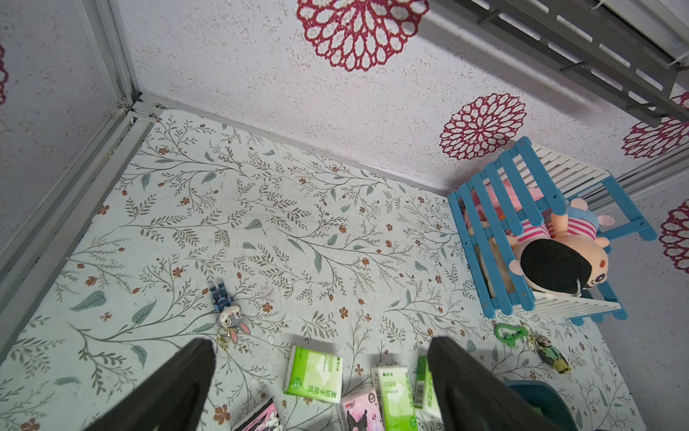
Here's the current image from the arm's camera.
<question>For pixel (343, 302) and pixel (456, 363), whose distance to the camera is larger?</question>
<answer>pixel (343, 302)</answer>
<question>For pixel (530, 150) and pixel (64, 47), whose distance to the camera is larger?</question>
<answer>pixel (530, 150)</answer>
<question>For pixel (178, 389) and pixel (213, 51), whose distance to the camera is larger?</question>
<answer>pixel (213, 51)</answer>
